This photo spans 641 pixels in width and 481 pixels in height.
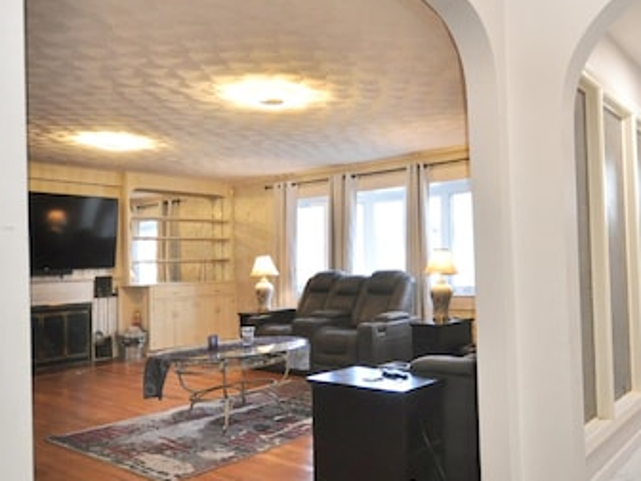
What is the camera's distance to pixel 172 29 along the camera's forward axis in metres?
3.15

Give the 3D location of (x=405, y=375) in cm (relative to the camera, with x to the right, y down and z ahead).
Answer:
(45, 70, 279)

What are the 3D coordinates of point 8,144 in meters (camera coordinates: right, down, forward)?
(-0.41, -0.13, 0.86)

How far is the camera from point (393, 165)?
670cm

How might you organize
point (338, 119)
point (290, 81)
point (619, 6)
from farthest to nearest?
point (338, 119)
point (290, 81)
point (619, 6)

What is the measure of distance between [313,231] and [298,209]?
399 millimetres

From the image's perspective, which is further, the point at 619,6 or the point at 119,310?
the point at 119,310

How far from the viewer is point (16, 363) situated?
85cm

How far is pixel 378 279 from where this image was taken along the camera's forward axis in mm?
6234

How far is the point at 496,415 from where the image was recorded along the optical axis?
1955mm

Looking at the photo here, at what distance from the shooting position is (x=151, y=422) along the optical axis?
177 inches

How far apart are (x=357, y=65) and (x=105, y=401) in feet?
12.4

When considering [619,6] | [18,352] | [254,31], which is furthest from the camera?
[254,31]

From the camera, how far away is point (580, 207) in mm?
2685

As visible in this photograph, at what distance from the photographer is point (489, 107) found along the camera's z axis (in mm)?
1991

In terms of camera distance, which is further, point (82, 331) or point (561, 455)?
point (82, 331)

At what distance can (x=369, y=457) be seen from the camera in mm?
2620

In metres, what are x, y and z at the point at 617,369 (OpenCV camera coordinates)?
(1.81, 0.79, 3.03)

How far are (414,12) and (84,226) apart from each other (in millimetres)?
5588

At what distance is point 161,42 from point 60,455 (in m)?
2.66

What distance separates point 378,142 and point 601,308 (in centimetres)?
348

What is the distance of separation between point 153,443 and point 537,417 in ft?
9.40

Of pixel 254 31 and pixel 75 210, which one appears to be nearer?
pixel 254 31
